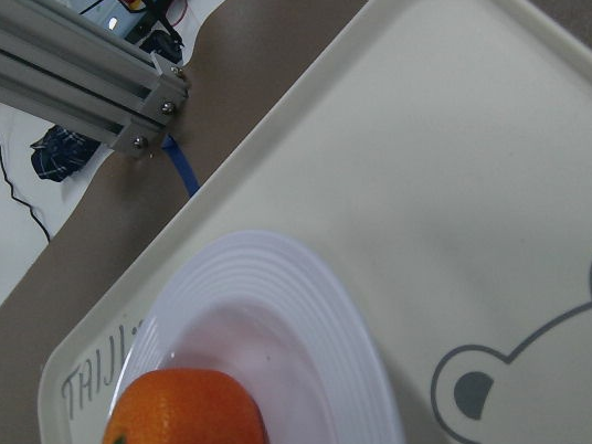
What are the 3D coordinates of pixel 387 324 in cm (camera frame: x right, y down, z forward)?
(3.9, 4.3, 21.5)

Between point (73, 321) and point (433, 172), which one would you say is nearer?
point (433, 172)

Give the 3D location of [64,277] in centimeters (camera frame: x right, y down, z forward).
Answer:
(-18.2, 4.4, 40.3)

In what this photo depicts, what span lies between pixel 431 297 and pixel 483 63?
100mm

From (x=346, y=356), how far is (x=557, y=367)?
76mm

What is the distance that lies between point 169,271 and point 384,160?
0.155 metres

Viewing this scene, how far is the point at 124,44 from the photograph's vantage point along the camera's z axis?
32.8 centimetres

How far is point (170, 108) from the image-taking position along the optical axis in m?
0.349

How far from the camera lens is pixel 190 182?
32.7cm

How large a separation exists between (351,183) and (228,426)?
4.76 inches

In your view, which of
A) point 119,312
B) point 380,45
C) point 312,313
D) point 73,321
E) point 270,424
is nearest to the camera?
point 312,313

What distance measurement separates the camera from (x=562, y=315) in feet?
0.569

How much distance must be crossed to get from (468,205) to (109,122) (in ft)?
0.816

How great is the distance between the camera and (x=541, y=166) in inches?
7.49

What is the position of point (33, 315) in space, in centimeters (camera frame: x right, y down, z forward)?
(-21.7, 7.7, 42.1)

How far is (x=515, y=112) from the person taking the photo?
202mm

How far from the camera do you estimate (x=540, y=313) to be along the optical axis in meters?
0.178

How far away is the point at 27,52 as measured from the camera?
28.9 cm

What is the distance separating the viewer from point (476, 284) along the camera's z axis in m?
0.195

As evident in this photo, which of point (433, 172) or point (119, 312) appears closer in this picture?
point (433, 172)

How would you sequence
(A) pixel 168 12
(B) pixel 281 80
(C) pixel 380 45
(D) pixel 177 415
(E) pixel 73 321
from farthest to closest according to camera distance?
(A) pixel 168 12 > (E) pixel 73 321 > (B) pixel 281 80 > (C) pixel 380 45 > (D) pixel 177 415

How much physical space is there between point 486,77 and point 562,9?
0.036 metres

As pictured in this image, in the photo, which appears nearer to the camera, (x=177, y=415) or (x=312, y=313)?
(x=312, y=313)
